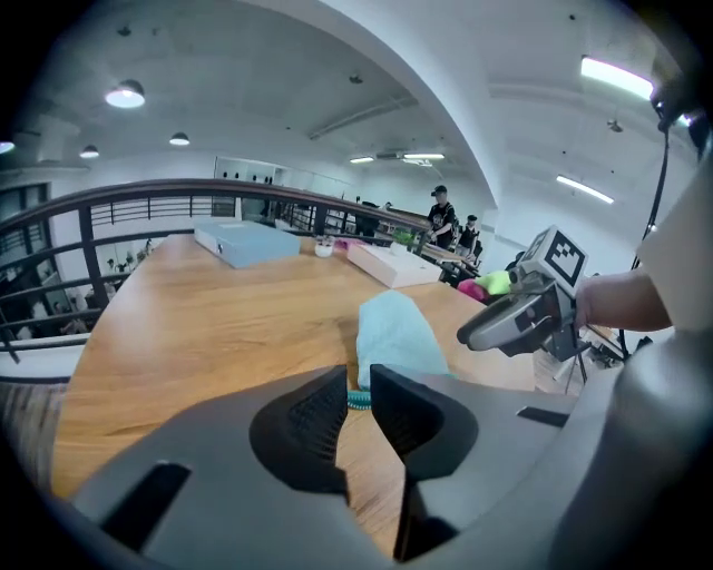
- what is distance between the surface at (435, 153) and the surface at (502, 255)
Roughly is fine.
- Best guess: 324 cm.
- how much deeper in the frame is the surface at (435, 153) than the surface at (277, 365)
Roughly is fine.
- Estimated 324 cm.
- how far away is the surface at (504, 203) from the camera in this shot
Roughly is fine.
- Its depth is about 337 cm.
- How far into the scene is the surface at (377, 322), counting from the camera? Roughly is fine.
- The camera is 25 cm from the surface at (377, 322).
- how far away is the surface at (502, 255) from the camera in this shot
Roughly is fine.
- Approximately 371 cm.
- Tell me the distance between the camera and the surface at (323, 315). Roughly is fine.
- 30 cm from the camera.
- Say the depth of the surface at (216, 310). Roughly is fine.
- I'd say 23 cm.
